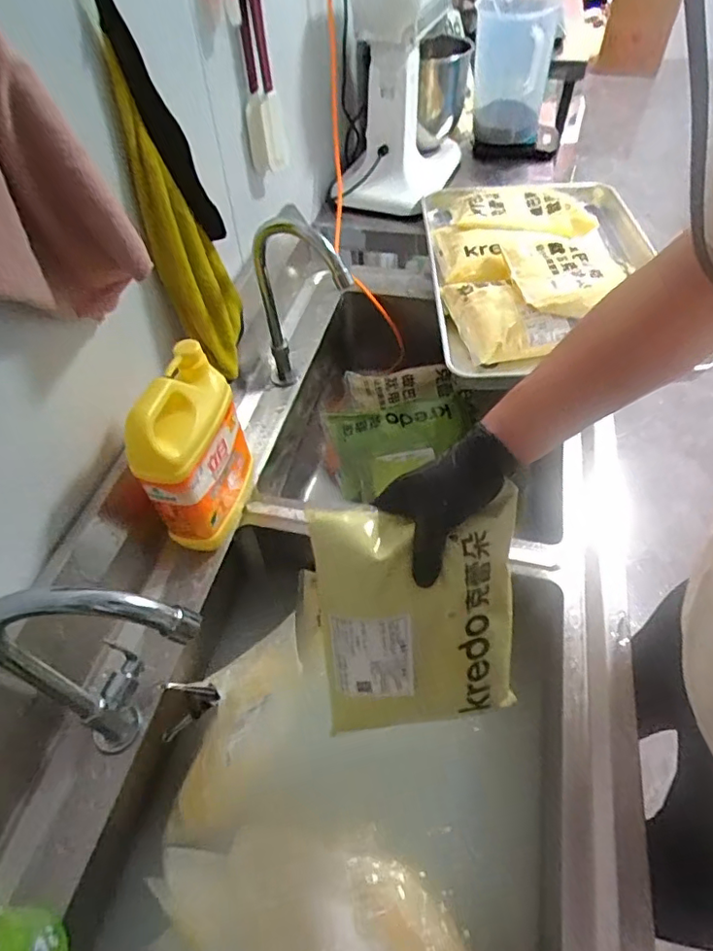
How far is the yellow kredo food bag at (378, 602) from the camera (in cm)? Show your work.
Endpoints: (372, 508), (372, 729)
Physical span ~ 21.2 cm
Span in pixels = 729 - 508 = 221 px
Focal length ~ 550 px
Depth = focal length * physical span / span in pixels = 550 * 21.2 / 221 = 52.8 cm
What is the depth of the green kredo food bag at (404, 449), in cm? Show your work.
Endpoints: (329, 448), (466, 429)
Physical span ~ 24.3 cm
Span in pixels = sqrt((466 - 329)**2 + (448 - 429)**2) = 138 px
Depth = focal length * physical span / span in pixels = 550 * 24.3 / 138 = 96.8 cm
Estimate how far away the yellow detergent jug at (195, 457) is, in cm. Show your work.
Endpoints: (187, 339), (213, 550)
Physical span ~ 24.0 cm
Span in pixels = sqrt((213 - 187)**2 + (550 - 339)**2) = 213 px
Depth = focal length * physical span / span in pixels = 550 * 24.0 / 213 = 62.0 cm
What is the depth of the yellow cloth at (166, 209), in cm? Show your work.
Endpoints: (102, 47), (242, 329)
Physical span ~ 36.4 cm
Span in pixels = sqrt((242 - 102)**2 + (329 - 47)**2) = 315 px
Depth = focal length * physical span / span in pixels = 550 * 36.4 / 315 = 63.6 cm
